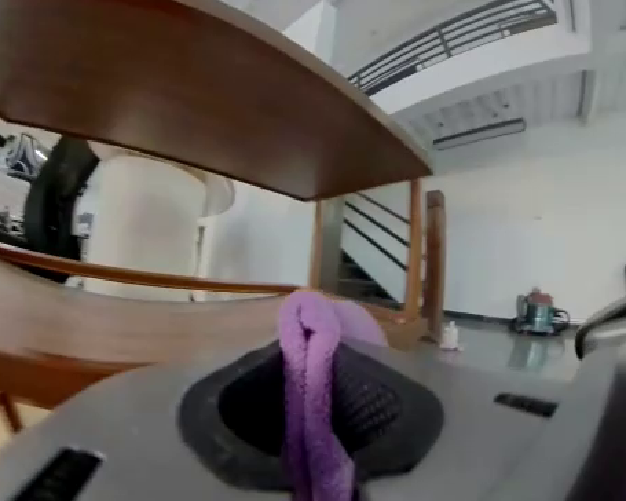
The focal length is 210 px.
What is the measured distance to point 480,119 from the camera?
1.808 metres

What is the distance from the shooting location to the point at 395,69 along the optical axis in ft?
6.821

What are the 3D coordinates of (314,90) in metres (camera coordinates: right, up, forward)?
(0.002, 0.115, 0.125)

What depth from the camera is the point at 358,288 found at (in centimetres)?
169.2

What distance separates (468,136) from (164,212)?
2741mm

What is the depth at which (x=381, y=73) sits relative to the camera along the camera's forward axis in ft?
7.284

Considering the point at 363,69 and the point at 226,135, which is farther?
the point at 363,69

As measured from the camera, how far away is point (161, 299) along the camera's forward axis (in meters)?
0.391

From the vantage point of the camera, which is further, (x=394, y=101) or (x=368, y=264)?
(x=368, y=264)

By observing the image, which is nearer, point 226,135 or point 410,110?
point 226,135

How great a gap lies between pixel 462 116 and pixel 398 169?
2731mm

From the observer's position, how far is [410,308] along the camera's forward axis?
26.3cm

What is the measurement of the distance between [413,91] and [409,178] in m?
2.260

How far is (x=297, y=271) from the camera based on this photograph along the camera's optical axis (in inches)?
24.18

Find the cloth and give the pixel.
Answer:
(311,408)

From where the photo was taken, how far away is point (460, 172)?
231.0 centimetres

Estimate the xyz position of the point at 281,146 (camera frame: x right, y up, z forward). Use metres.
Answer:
(-0.036, 0.119, 0.218)

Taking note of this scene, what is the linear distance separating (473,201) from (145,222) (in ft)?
9.911
